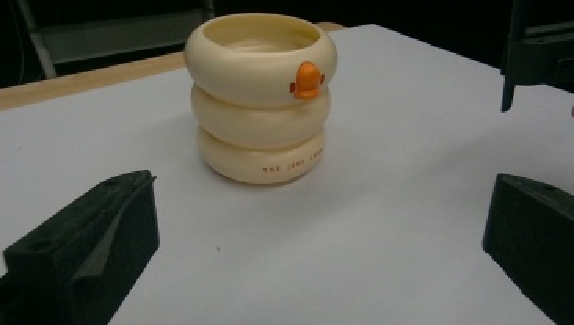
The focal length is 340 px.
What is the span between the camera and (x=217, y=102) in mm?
220

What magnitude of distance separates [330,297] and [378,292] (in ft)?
0.093

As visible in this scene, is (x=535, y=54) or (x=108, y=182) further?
(x=535, y=54)

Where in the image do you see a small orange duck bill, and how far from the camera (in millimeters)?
(308,79), 201 millimeters

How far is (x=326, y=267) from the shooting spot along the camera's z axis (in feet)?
0.668

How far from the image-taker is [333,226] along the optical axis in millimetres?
229

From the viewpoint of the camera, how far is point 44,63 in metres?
1.378

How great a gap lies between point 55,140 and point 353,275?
0.265 meters

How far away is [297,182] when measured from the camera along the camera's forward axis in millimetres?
262

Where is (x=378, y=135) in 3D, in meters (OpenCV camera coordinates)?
(0.086, -0.025, 0.320)

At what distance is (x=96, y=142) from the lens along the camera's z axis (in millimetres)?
289

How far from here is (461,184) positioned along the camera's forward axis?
0.272 meters

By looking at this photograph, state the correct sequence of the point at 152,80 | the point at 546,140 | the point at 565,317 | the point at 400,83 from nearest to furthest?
the point at 565,317 < the point at 546,140 < the point at 152,80 < the point at 400,83

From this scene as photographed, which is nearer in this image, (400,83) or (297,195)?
(297,195)

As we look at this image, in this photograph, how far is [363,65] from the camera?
0.452m

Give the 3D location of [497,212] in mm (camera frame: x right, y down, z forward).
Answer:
(54, 13, 86)

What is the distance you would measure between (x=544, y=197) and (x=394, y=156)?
0.225 meters

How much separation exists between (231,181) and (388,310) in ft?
0.459
